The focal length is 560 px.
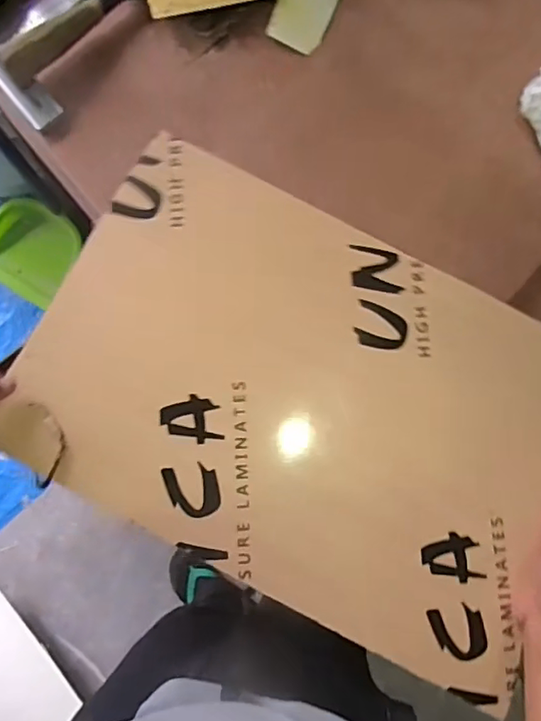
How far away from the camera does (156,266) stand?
0.595m

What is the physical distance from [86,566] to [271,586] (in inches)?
38.27

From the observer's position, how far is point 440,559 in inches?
21.51

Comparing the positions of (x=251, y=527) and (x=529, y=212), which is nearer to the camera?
(x=251, y=527)

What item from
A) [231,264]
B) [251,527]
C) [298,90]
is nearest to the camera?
[251,527]

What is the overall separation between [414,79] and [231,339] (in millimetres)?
371

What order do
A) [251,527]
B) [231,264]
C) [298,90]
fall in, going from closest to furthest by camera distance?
[251,527] < [231,264] < [298,90]

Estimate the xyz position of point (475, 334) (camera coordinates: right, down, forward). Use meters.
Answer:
(0.217, -0.026, 0.599)

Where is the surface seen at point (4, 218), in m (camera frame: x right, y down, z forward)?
(-0.658, -0.349, 1.412)

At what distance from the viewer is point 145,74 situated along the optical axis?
2.256 feet

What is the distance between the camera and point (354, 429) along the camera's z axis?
0.572 metres

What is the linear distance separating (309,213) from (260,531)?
0.339 m

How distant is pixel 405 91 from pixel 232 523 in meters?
0.520

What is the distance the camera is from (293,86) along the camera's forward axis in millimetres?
679

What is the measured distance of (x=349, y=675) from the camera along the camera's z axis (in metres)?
0.669

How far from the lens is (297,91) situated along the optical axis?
0.678 m

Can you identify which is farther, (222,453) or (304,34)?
(304,34)

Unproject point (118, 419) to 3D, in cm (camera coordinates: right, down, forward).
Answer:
(-15.2, 6.0, 55.9)

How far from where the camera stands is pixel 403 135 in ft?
2.159

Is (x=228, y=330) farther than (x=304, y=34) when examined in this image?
No

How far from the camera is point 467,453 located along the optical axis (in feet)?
1.872

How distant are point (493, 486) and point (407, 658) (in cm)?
19.0

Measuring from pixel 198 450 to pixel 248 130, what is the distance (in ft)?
1.223
